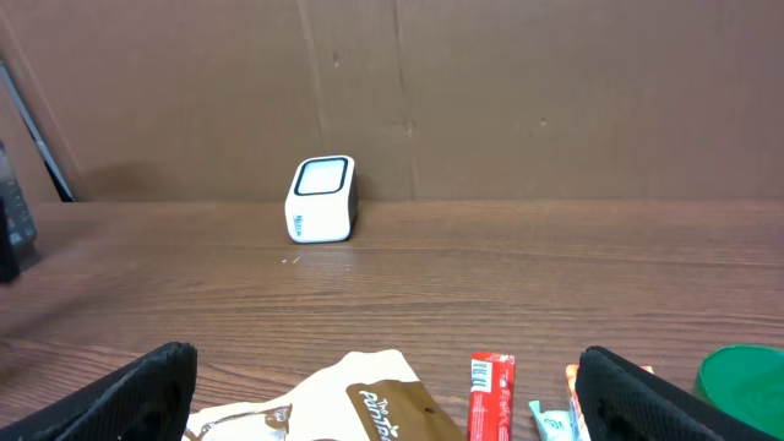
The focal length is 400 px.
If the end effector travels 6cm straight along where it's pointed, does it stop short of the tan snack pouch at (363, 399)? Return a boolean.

true

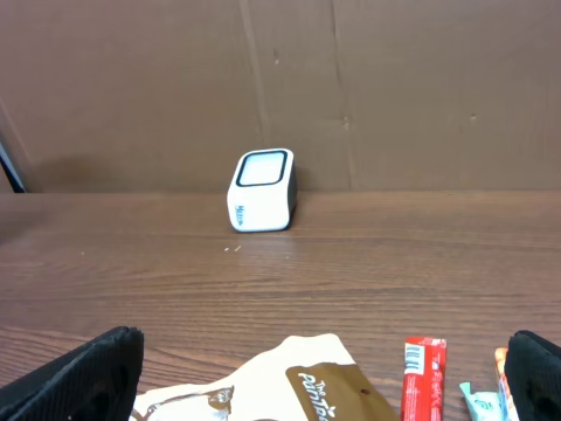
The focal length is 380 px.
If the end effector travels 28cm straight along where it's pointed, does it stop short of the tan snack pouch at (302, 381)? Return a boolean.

false

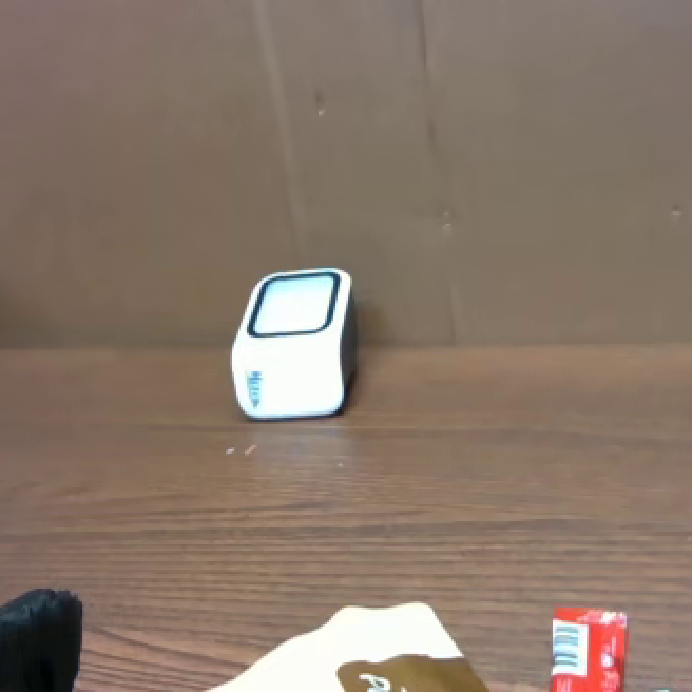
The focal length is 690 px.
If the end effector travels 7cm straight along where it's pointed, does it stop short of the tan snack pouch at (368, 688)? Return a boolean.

true

